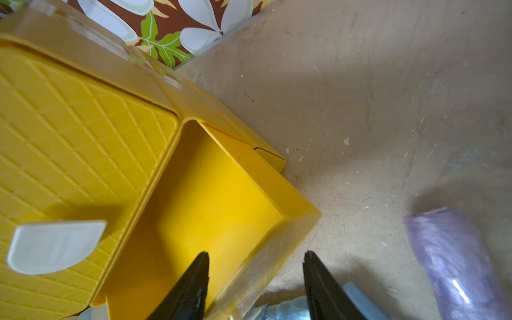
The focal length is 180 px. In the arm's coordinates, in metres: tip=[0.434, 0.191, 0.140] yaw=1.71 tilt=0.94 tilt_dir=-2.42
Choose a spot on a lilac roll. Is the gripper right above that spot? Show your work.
Lilac roll: at (454, 257)
Where the gripper would land: (326, 238)
Offset right in the image ≈ 0.091 m
Offset up in the image ≈ -0.001 m
Image right, in the arm's axes = (cos(yaw), sin(yaw)) = (cos(1.71), sin(1.71)) = (-0.139, 0.990)
Image up, in the arm's axes = (-sin(yaw), cos(yaw)) = (-0.990, -0.139)
Move = offset right · image right + offset up · image up = 0.091 · (-0.139, 0.990) + (-0.001) · (-0.990, -0.139) = (-0.012, 0.090) m
Target = tip + move = (0.434, 0.191) + (-0.012, 0.090) = (0.422, 0.281) m
Distance to move = √((-0.012)² + 0.090²) = 0.091 m
Lined up (within 0.02 m)? 0.091 ≥ 0.02, so no
